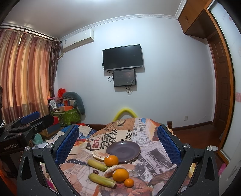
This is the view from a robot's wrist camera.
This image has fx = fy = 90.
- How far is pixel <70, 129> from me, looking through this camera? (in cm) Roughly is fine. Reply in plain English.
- The depth of pixel <70, 129> is 9 centimeters.
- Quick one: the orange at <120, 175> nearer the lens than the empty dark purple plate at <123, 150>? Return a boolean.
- true
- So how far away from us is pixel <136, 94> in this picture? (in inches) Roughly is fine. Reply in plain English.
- The camera is separated from pixel <136, 94> by 66 inches.
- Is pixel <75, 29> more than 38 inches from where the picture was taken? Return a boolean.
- true
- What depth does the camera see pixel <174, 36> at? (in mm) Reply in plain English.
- Looking through the camera, pixel <174, 36> is about 1318 millimeters away.
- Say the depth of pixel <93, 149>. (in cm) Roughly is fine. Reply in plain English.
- The distance from the camera to pixel <93, 149> is 50 centimeters.
